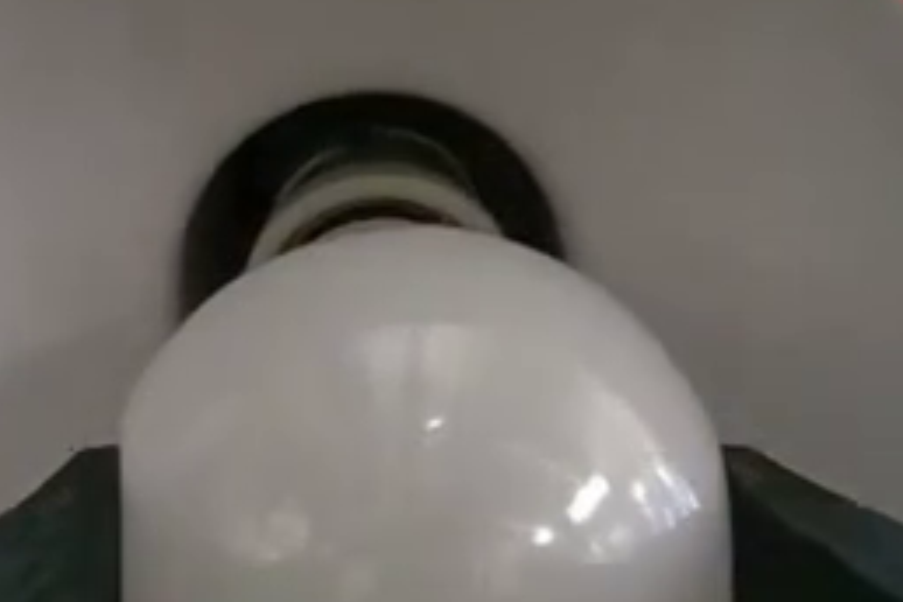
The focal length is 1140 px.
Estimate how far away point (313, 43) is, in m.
0.133
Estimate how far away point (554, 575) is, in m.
0.086
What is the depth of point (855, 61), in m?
0.119
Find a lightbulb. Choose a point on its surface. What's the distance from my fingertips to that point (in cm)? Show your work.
Where the fingertips would meet: pixel (429, 492), depth ~ 10.9 cm
Lightbulb: pixel (425, 544), depth ~ 8.6 cm
Ahead = object depth - fingertip depth = 8.6 - 10.9 = -2.3 cm
Right of the fingertips ~ -0.3 cm
Down from the fingertips ~ 0.0 cm
Total distance = sqrt(ahead**2 + right**2 + down**2) = sqrt((-2.3)**2 + (-0.3)**2 + 0.0**2) = 2.3 cm
